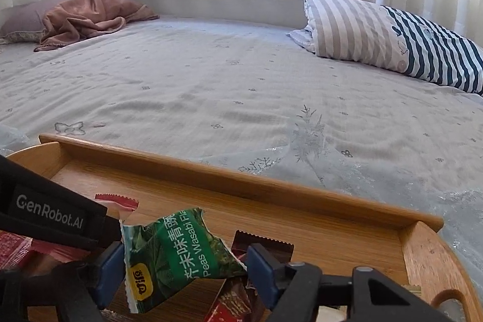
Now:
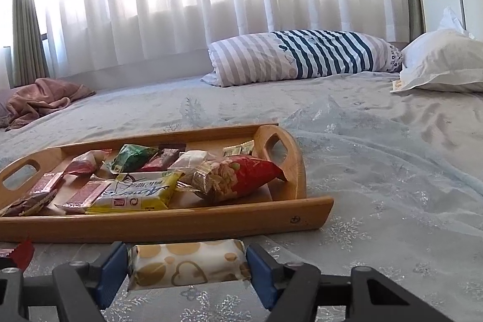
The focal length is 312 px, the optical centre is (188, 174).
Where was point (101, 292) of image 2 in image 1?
on the gripper
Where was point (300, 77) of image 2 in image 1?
[408, 73]
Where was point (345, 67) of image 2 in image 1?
[458, 81]
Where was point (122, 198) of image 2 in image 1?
out of view
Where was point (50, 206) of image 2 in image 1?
out of view
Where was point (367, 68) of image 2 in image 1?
[477, 90]
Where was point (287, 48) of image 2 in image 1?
[400, 32]
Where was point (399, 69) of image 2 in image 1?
out of view
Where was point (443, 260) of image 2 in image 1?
out of view
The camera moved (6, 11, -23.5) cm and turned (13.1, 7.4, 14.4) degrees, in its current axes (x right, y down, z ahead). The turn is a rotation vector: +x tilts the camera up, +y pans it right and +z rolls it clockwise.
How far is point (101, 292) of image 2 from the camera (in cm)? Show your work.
In image 1: it moves with the camera, so can't triangulate
Depth ~ 9.4 cm
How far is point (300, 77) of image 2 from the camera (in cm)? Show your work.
In image 1: (408, 73)
Lens distortion: too large to triangulate
Depth ~ 113.6 cm
